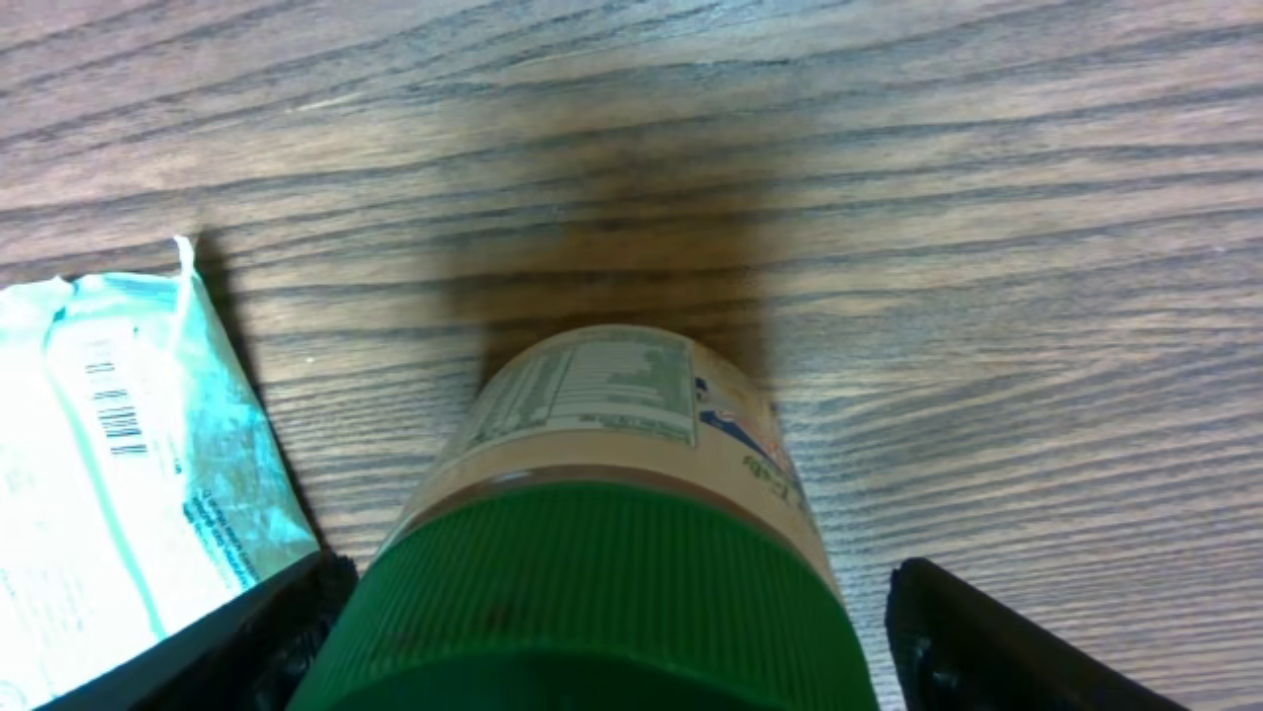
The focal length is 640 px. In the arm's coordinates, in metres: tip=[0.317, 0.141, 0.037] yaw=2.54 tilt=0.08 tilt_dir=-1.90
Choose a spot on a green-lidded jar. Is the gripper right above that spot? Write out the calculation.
Green-lidded jar: at (598, 575)
Spot straight below the gripper: (631, 444)
Gap right in the image ≈ -0.001 m
Gap up in the image ≈ 0.025 m (measured parallel to the ground, though from here the point appears below the landing spot)
Image right, in the arm's axes = (cos(yaw), sin(yaw)) = (cos(2.54), sin(2.54)) = (-0.824, 0.566)
Image up, in the arm's axes = (-sin(yaw), cos(yaw)) = (-0.566, -0.824)
Move = gap right × image right + gap up × image up = -0.001 × (-0.824, 0.566) + 0.025 × (-0.566, -0.824) = (-0.013, -0.021) m
Target = tip + move = (0.317, 0.141) + (-0.013, -0.021) = (0.304, 0.120) m
Distance to move = √((-0.013)² + (-0.021)²) = 0.025 m
Lined up (within 0.02 m)? 0.025 ≥ 0.02, so no
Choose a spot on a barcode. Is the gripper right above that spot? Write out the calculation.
Barcode: at (111, 397)
Spot straight below the gripper: (631, 444)
Gap right in the image ≈ -0.097 m
Gap up in the image ≈ 0.016 m
Image right, in the arm's axes = (cos(yaw), sin(yaw)) = (cos(2.54), sin(2.54)) = (-0.824, 0.566)
Image up, in the arm's axes = (-sin(yaw), cos(yaw)) = (-0.566, -0.824)
Move = gap right × image right + gap up × image up = -0.097 × (-0.824, 0.566) + 0.016 × (-0.566, -0.824) = (0.071, -0.068) m
Target = tip + move = (0.317, 0.141) + (0.071, -0.068) = (0.388, 0.073) m
Distance to move = √(0.071² + (-0.068)²) = 0.098 m
Lined up (within 0.02 m)? 0.098 ≥ 0.02, so no
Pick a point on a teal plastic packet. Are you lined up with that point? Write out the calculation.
Teal plastic packet: at (154, 522)
Spot straight below the gripper: (631, 444)
Gap right in the image ≈ -0.093 m
Gap up in the image ≈ -0.009 m
Image right, in the arm's axes = (cos(yaw), sin(yaw)) = (cos(2.54), sin(2.54)) = (-0.824, 0.566)
Image up, in the arm's axes = (-sin(yaw), cos(yaw)) = (-0.566, -0.824)
Move = gap right × image right + gap up × image up = -0.093 × (-0.824, 0.566) + (-0.009) × (-0.566, -0.824) = (0.082, -0.045) m
Target = tip + move = (0.317, 0.141) + (0.082, -0.045) = (0.399, 0.096) m
Distance to move = √(0.082² + (-0.045)²) = 0.094 m
Lined up (within 0.02 m)? 0.094 ≥ 0.02, so no
